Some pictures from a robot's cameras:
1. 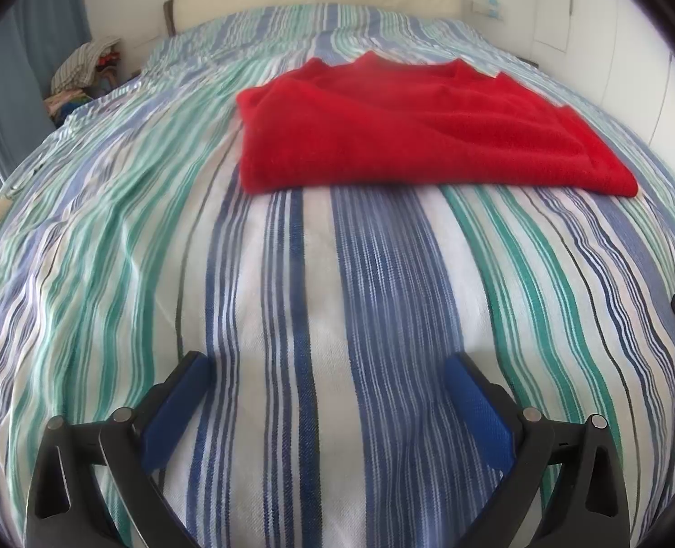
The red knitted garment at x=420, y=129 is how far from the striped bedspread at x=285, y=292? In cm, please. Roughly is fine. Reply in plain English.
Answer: Approximately 13cm.
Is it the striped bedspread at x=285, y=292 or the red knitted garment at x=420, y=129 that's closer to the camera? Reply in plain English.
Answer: The striped bedspread, I think.
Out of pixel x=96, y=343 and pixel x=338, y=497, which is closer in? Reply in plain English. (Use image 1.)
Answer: Pixel x=338, y=497 is closer.
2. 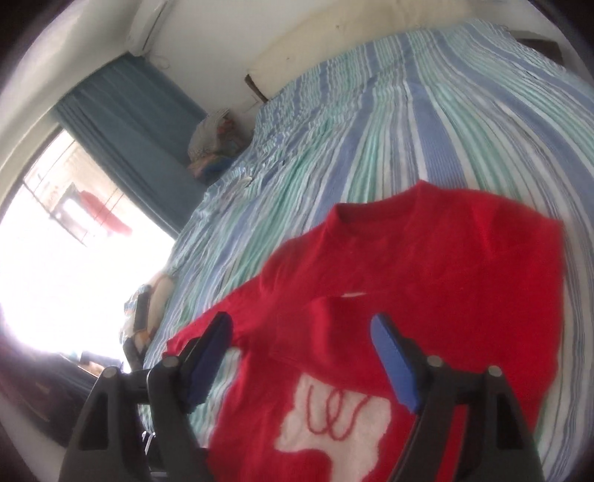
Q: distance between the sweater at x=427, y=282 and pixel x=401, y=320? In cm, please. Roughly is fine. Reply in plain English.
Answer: The distance is about 4cm.
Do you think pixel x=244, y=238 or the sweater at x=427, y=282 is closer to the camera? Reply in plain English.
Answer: It looks like the sweater at x=427, y=282 is nearer.
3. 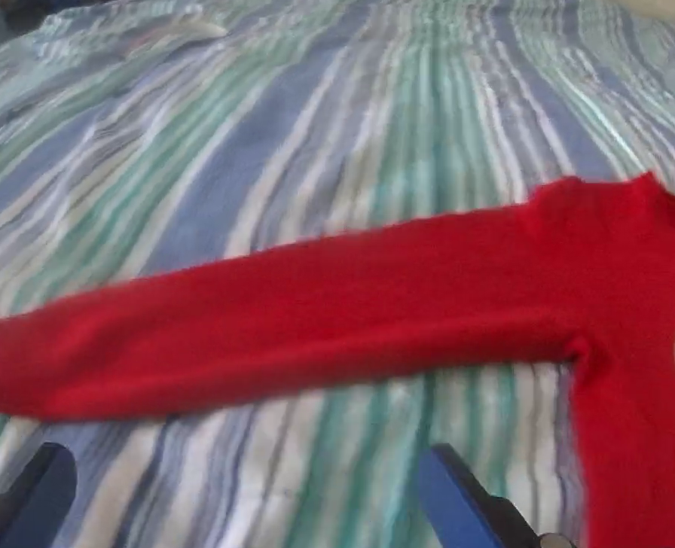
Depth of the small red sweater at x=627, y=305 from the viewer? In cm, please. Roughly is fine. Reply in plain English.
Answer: That's 25cm.
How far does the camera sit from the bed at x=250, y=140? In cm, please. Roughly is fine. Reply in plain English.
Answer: 38cm.
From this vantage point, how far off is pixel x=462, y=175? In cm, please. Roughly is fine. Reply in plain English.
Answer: Close to 35cm.
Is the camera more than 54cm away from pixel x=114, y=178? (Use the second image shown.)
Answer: Yes
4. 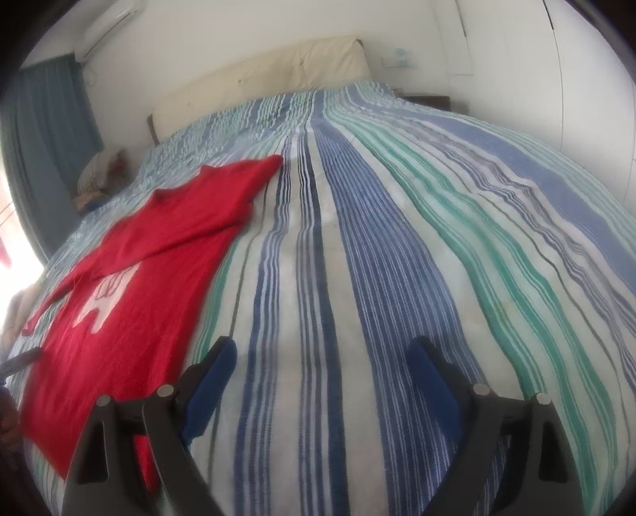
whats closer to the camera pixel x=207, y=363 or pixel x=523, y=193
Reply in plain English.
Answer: Pixel x=207, y=363 is the nearer one.
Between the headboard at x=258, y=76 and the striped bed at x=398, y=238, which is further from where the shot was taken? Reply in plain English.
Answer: the headboard
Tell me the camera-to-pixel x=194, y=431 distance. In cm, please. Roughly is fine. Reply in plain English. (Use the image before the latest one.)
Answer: Around 19cm.
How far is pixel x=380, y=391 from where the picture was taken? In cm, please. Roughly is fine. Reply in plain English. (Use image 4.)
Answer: I'd estimate 9cm.
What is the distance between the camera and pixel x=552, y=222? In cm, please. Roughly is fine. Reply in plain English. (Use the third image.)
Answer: It's 30cm away.
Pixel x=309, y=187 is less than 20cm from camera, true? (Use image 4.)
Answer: No
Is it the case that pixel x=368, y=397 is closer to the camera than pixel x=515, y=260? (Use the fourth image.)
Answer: Yes
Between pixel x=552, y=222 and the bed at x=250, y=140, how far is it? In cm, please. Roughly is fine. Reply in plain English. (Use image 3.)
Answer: Straight line: 25cm.
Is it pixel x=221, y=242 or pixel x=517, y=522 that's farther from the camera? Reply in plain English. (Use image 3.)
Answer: Pixel x=221, y=242 is the more distant one.
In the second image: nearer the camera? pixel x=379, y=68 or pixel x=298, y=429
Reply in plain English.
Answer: Pixel x=298, y=429 is closest.
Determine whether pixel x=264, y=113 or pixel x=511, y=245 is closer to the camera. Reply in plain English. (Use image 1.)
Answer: Pixel x=511, y=245, it seems.
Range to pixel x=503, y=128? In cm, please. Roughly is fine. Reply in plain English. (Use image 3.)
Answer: Around 44cm.
